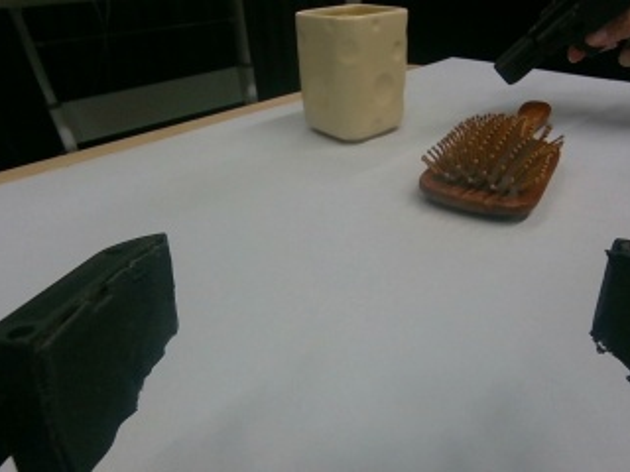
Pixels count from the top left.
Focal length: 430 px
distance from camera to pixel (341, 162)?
37.8 centimetres

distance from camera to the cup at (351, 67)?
36.7 centimetres

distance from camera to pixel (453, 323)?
20.5 centimetres

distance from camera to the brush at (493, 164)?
28.7 centimetres

